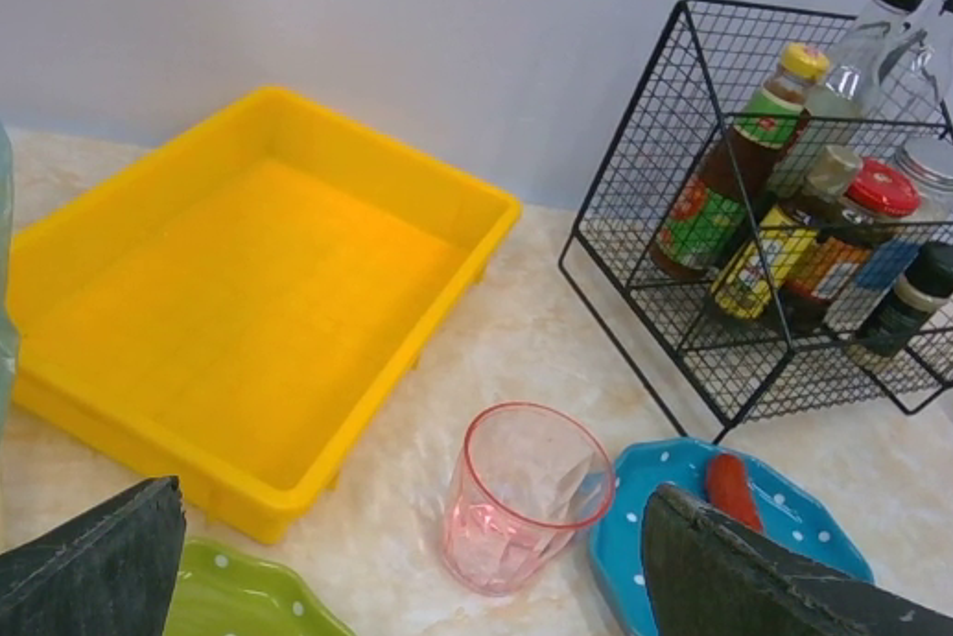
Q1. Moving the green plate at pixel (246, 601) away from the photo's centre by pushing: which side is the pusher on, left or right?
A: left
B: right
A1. B: right

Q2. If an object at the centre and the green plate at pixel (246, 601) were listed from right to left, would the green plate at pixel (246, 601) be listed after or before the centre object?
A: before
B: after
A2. B: after

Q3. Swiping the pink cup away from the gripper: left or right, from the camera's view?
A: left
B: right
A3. B: right

